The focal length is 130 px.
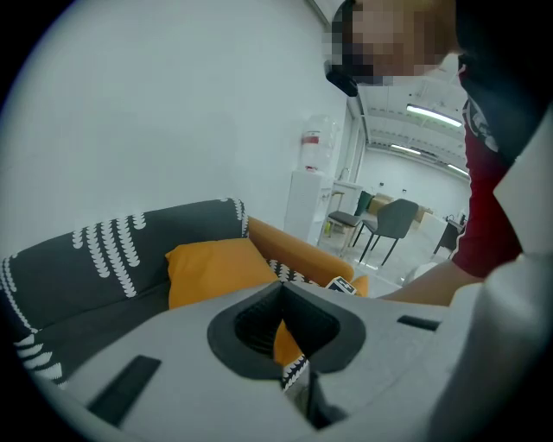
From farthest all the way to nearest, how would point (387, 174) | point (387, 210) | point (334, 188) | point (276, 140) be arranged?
1. point (387, 174)
2. point (334, 188)
3. point (387, 210)
4. point (276, 140)

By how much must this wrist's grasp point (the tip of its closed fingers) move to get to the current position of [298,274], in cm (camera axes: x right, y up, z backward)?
(7.4, -18.1, -41.5)

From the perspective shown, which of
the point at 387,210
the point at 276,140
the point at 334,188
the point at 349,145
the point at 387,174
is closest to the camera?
the point at 276,140

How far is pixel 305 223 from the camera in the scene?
1.09m

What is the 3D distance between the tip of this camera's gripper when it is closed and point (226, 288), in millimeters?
294

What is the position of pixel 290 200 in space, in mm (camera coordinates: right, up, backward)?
(101, 160, -1131)

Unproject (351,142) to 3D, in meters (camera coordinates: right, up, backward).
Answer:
(1.896, 2.011, -2.895)

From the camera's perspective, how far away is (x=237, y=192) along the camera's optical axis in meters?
0.71

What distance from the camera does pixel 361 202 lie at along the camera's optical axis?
2786 millimetres

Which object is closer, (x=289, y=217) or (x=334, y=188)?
(x=289, y=217)

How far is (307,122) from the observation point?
0.92 metres

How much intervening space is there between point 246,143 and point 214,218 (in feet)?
1.44

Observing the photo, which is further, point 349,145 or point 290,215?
point 349,145

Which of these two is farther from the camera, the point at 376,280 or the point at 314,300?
the point at 376,280

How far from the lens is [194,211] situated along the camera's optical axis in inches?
20.21

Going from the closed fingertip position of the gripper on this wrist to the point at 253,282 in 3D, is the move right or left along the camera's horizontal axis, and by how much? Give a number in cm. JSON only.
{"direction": "left", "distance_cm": 8.4}

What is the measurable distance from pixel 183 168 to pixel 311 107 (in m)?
1.18

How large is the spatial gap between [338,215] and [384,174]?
477.8 cm

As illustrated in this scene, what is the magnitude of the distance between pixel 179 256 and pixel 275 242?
1.321ft

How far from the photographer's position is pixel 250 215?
85.6cm

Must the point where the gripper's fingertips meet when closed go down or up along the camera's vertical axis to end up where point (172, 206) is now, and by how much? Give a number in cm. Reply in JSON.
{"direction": "up", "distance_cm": 10.5}

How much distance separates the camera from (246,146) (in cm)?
65.5

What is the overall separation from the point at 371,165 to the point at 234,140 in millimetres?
5843

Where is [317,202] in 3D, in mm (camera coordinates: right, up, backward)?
(298, 129, -988)

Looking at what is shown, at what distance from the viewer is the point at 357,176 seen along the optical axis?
14.042 feet

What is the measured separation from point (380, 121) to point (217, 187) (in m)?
4.75

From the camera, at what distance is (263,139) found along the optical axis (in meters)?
0.72
